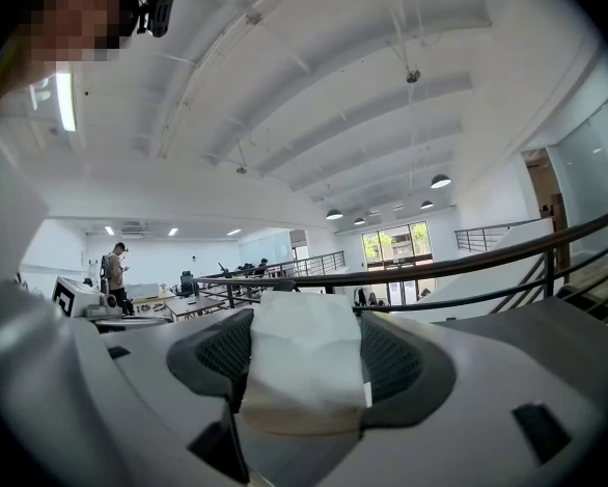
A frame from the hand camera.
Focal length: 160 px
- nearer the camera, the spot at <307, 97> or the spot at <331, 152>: the spot at <307, 97>
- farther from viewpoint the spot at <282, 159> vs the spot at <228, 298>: the spot at <282, 159>
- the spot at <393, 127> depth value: 2.83 metres
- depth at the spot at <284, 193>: 5.18 metres
